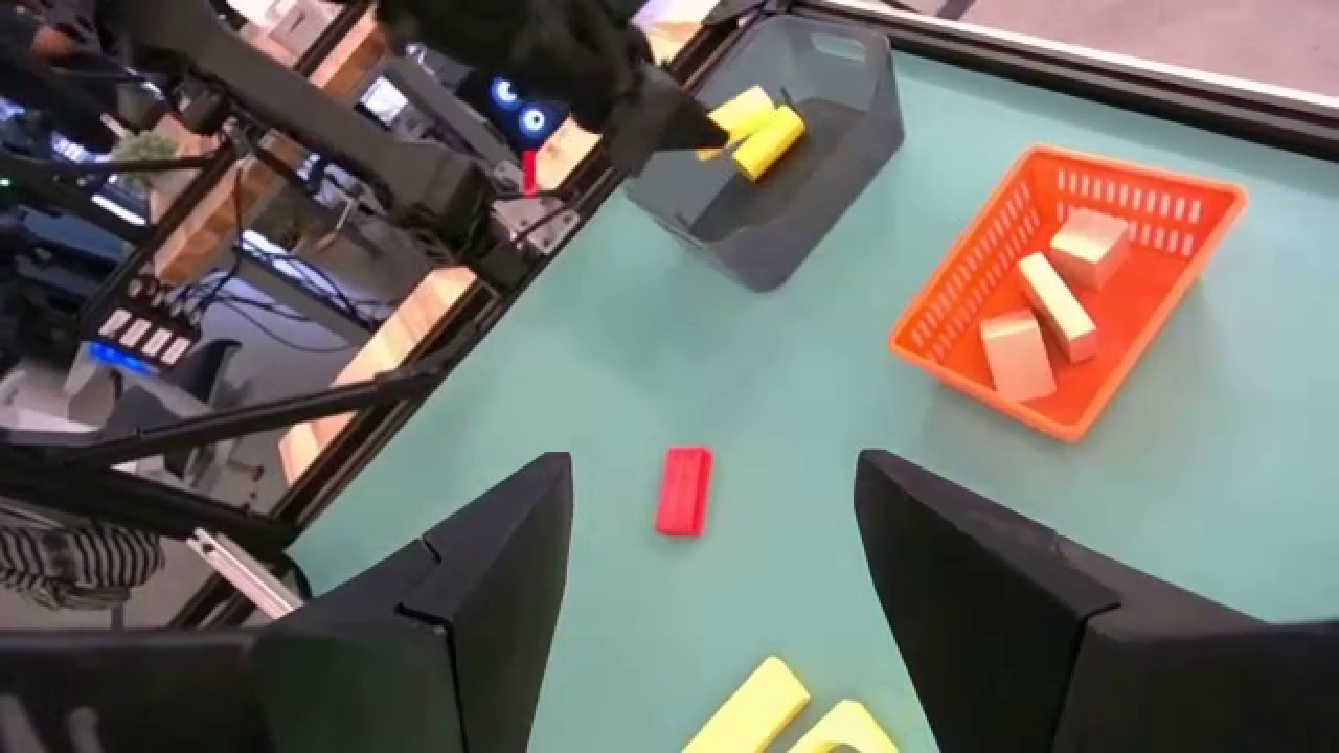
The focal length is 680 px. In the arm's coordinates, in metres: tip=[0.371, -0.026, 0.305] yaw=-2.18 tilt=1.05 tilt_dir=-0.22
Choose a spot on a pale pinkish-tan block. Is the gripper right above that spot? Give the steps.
Pale pinkish-tan block: pixel (1011, 333)
Where the gripper would land: (1037, 701)
Offset right in the picture ≈ 0.039 m, after correcting for the viewing angle (in raw pixels, the point is left of the landing spot)
Offset up in the picture ≈ 0.182 m
Picture right, in the arm's axes = (cos(yaw), sin(yaw)) = (cos(-2.18), sin(-2.18)) = (-0.572, -0.820)
Picture up, in the arm's axes = (-sin(yaw), cos(yaw)) = (0.820, -0.572)
Move = offset right · picture right + offset up · picture up = 0.039 · (-0.572, -0.820) + 0.182 · (0.820, -0.572) = (0.127, -0.136) m
Goal = tip + move = (0.371, -0.026) + (0.127, -0.136) = (0.498, -0.162) m
Distance to move = √(0.127² + (-0.136)²) = 0.186 m
Lined up (within 0.02 m)? 0.186 ≥ 0.02, so no
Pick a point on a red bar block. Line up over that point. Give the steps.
Red bar block: pixel (681, 511)
Where the gripper would land: (1037, 701)
Offset right in the picture ≈ -0.187 m
Offset up in the picture ≈ 0.128 m
Picture right, in the arm's axes = (cos(yaw), sin(yaw)) = (cos(-2.18), sin(-2.18)) = (-0.572, -0.820)
Picture up, in the arm's axes = (-sin(yaw), cos(yaw)) = (0.820, -0.572)
Move = offset right · picture right + offset up · picture up = -0.187 · (-0.572, -0.820) + 0.128 · (0.820, -0.572) = (0.212, 0.080) m
Goal = tip + move = (0.371, -0.026) + (0.212, 0.080) = (0.583, 0.054) m
Distance to move = √(0.212² + 0.080²) = 0.227 m
Lined up before moving (within 0.02 m)? 0.227 ≥ 0.02, so no
